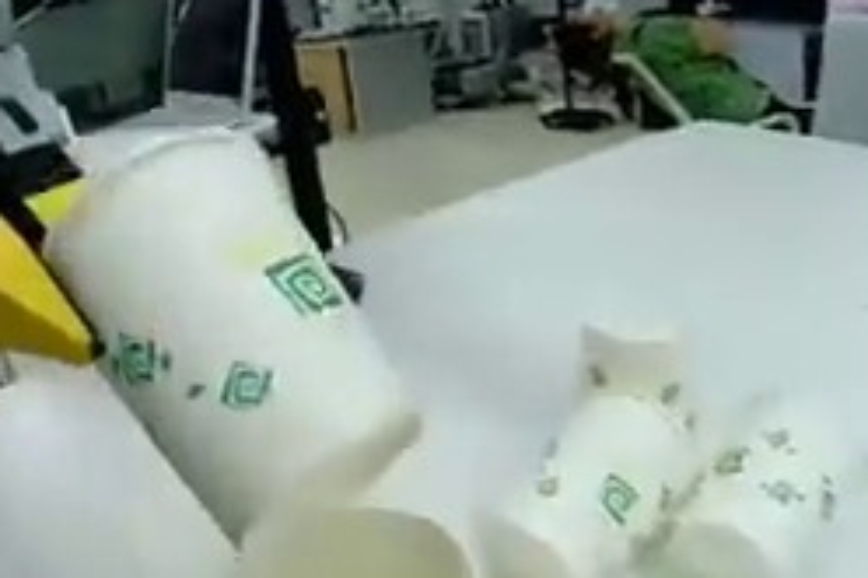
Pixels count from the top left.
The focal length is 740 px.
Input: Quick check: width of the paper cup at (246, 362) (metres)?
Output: Around 0.054 metres
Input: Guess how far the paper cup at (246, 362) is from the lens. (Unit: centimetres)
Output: Around 15.1 centimetres
